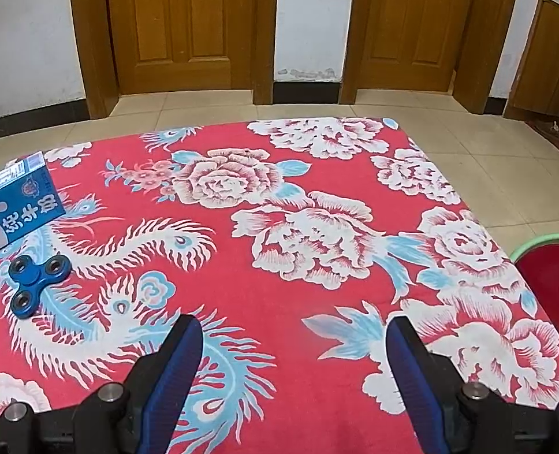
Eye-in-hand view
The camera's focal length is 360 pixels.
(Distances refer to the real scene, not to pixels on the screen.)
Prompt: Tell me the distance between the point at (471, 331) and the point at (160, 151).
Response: 386mm

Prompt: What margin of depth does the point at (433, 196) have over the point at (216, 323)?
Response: 116mm

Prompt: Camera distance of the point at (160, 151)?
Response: 414mm

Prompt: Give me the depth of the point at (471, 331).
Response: 241mm

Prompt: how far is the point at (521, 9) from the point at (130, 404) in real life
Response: 2346mm

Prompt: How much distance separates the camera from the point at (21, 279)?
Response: 254mm

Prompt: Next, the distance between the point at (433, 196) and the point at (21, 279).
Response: 424mm

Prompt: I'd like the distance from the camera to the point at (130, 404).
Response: 72mm

